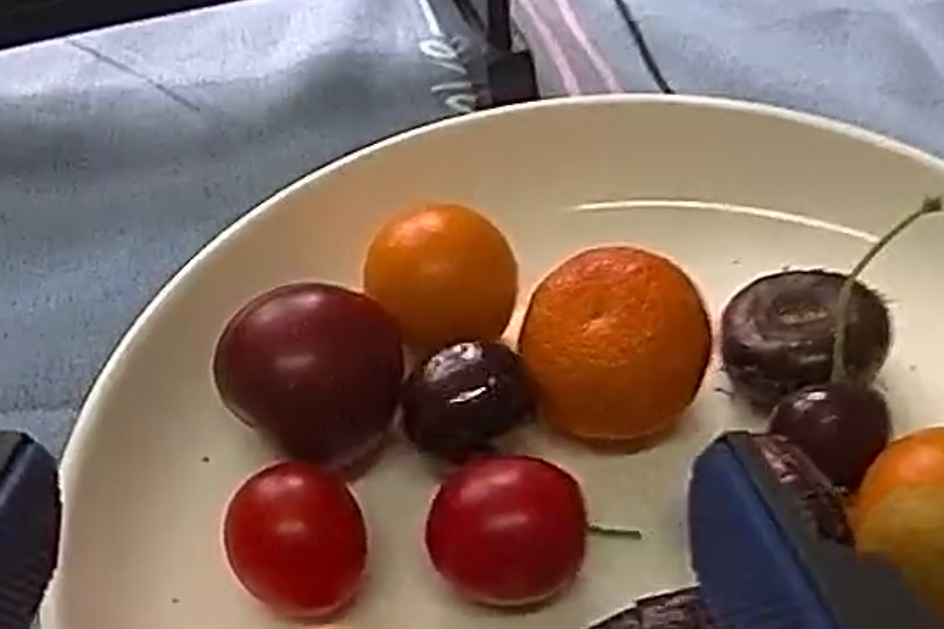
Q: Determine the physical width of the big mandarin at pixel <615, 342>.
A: around 0.042 m
